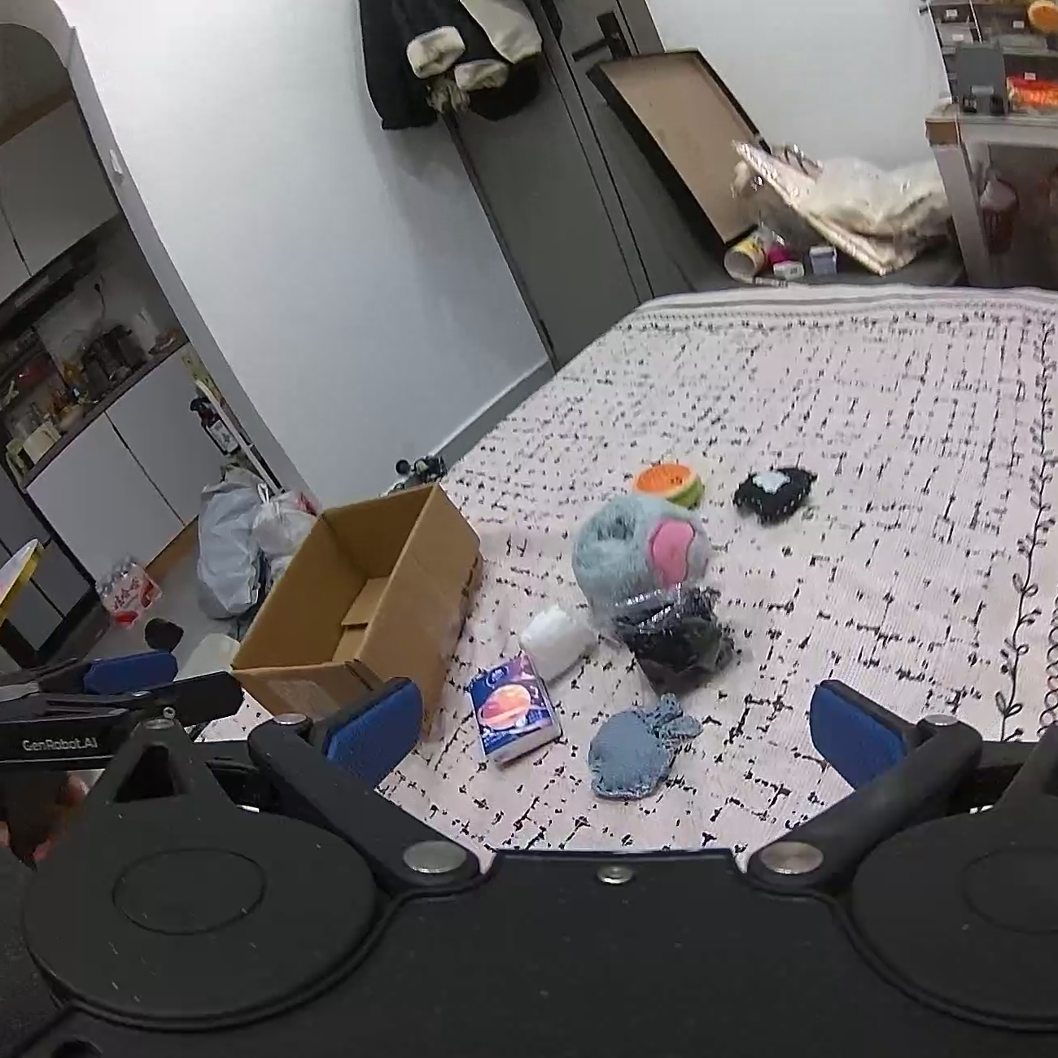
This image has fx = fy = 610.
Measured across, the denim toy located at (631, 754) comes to 7.3 centimeters.
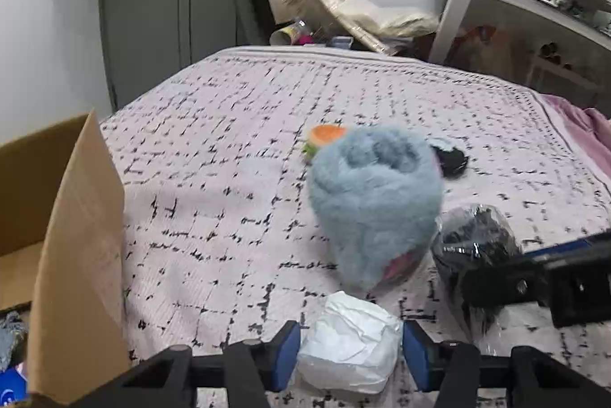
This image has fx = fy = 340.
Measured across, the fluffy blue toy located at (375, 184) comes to 7.1 centimeters.
